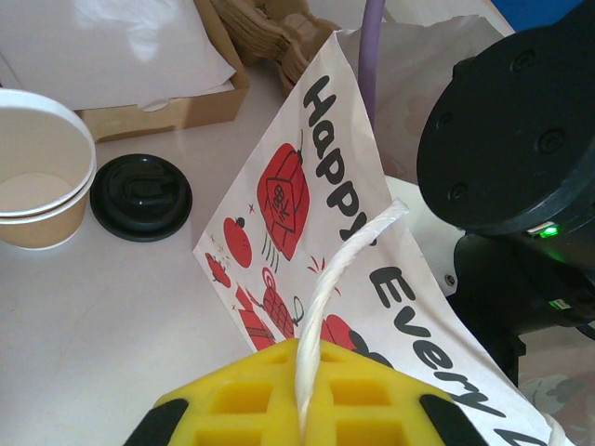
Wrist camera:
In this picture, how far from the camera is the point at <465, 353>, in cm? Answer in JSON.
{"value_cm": 11.8}
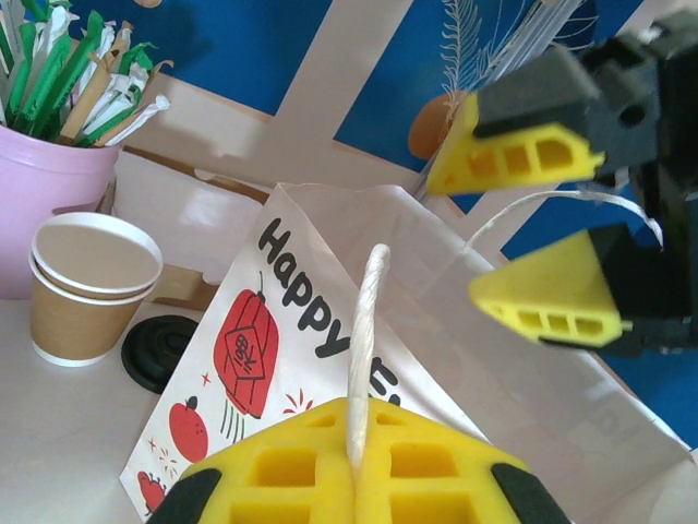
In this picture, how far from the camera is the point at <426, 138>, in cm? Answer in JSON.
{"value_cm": 89.1}
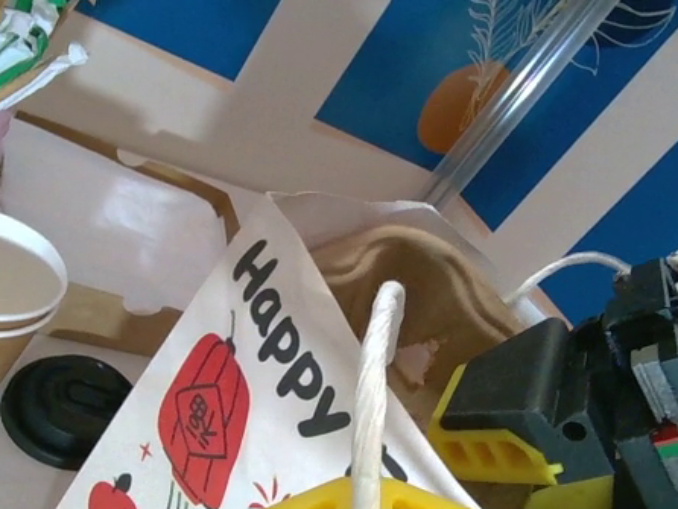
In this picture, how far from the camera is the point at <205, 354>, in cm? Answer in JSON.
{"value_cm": 20.6}
